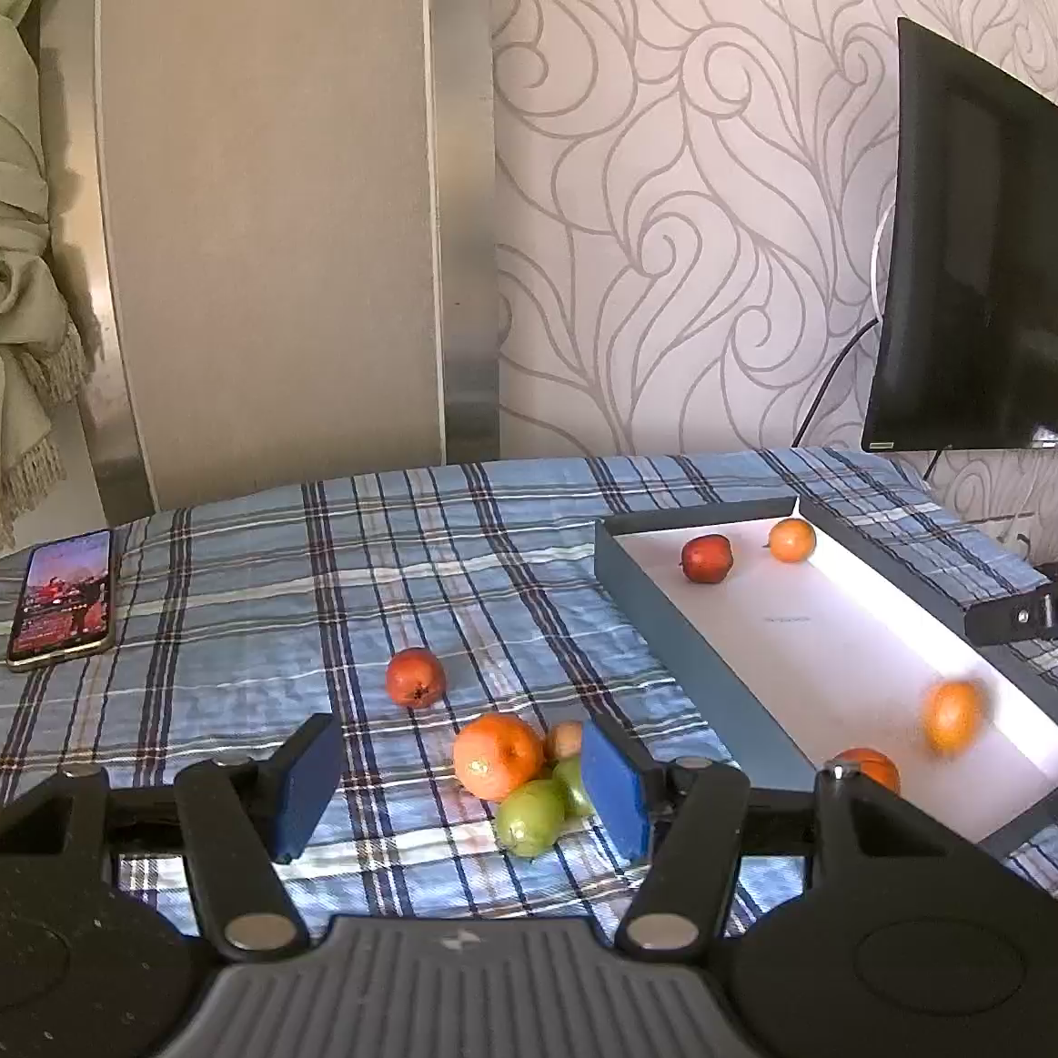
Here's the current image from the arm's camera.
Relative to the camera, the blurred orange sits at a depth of 275 millimeters.
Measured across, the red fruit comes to 30 millimeters.
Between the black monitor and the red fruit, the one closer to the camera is the red fruit.
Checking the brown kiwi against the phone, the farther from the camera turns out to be the phone.
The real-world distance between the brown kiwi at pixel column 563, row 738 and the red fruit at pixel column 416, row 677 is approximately 80 millimeters.
